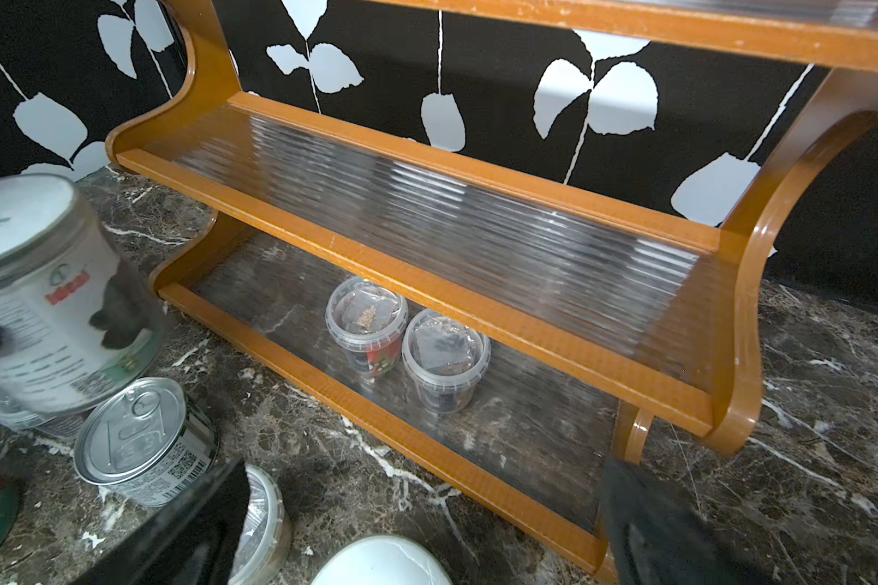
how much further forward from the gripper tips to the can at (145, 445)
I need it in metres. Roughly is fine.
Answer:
0.12 m
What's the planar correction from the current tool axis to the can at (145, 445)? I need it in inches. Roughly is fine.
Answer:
Left: 8 in / down: 5 in
